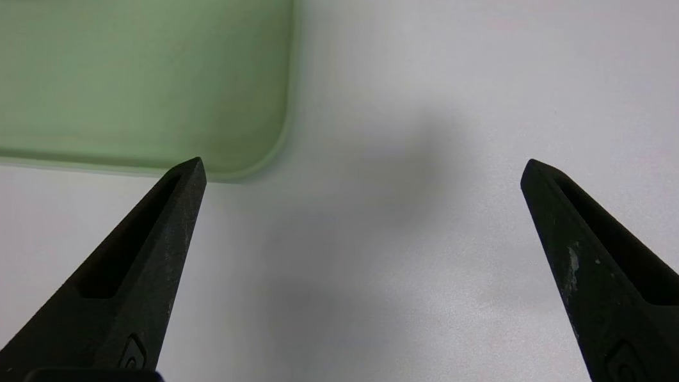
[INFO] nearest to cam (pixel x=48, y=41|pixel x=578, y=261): pixel x=578, y=261
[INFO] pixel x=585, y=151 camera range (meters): 0.20
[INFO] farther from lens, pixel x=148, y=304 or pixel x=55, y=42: pixel x=55, y=42
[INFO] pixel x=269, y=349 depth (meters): 0.22
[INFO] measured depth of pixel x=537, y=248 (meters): 0.20
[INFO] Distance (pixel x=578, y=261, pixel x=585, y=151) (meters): 0.13
